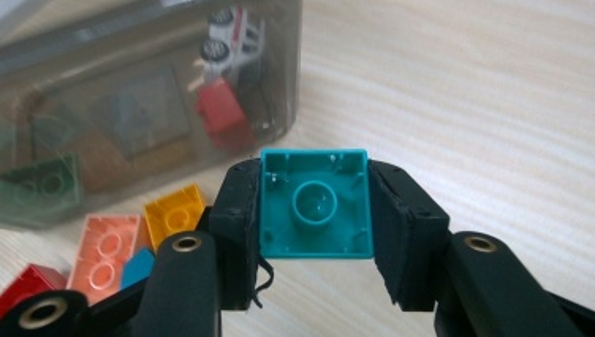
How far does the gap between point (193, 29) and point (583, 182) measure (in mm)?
223

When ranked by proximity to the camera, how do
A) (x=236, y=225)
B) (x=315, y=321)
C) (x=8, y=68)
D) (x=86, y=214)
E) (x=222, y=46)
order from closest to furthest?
(x=236, y=225)
(x=8, y=68)
(x=222, y=46)
(x=315, y=321)
(x=86, y=214)

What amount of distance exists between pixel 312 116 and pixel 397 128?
0.056 metres

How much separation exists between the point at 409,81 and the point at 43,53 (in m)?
0.210

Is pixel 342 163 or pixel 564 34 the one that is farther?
pixel 564 34

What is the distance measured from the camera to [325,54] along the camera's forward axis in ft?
0.836

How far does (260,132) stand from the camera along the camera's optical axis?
0.202 metres

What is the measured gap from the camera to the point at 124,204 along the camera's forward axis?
0.213 meters

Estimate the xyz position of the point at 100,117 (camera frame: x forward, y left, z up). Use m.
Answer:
(0.138, 0.082, 0.021)

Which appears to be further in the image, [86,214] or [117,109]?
[86,214]

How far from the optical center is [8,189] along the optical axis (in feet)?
0.510

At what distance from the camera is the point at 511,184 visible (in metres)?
0.203

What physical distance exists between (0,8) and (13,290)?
0.868 ft

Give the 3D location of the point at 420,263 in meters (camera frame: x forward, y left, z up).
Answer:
(0.074, -0.026, -0.020)

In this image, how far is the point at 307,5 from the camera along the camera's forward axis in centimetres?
27.9

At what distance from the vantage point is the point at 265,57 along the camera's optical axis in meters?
0.147

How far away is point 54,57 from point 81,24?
0.012m

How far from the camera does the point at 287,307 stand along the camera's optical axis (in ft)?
0.598

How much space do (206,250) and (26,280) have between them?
17.4cm

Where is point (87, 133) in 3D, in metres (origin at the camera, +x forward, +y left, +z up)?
(0.144, 0.091, 0.015)

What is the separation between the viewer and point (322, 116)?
23.2cm

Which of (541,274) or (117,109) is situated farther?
(541,274)

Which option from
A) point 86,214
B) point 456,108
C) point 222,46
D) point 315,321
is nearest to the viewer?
point 222,46
